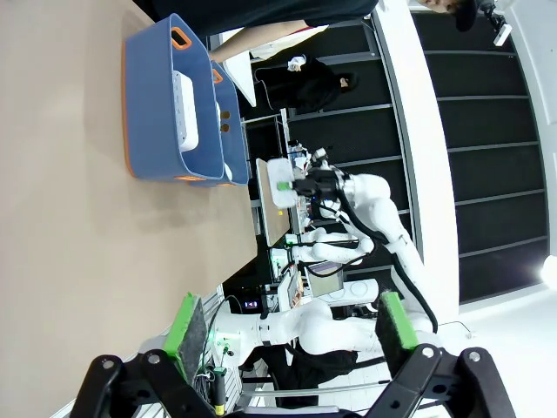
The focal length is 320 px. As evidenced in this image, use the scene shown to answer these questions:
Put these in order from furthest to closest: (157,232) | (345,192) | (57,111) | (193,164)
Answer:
(345,192) > (193,164) > (157,232) > (57,111)

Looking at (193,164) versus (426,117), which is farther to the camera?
(426,117)

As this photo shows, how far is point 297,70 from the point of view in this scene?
294.1cm

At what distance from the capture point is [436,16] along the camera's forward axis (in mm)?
3961

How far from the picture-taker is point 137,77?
41.9cm

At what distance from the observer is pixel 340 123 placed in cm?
448.1

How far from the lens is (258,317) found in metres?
0.997

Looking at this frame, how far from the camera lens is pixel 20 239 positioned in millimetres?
228

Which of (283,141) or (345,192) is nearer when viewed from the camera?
(345,192)

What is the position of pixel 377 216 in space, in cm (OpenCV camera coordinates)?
(28.0, 0.7, 86.4)

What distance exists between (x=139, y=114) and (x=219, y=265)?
44.4 centimetres

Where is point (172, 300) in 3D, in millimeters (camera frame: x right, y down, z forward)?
(-182, 150, 510)

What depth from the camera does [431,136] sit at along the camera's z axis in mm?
4044

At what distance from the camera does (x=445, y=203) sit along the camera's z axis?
403.0cm

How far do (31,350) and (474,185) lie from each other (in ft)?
16.039

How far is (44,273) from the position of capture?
254 mm

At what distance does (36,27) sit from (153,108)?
21.2 cm

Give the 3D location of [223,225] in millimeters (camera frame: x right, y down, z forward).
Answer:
(-146, 30, 833)

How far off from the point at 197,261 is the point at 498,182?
4785mm

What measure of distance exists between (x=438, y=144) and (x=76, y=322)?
4640mm

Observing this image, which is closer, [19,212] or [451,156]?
[19,212]

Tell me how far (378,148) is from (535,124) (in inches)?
111.58

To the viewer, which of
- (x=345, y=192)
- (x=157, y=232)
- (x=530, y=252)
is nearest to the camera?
(x=157, y=232)
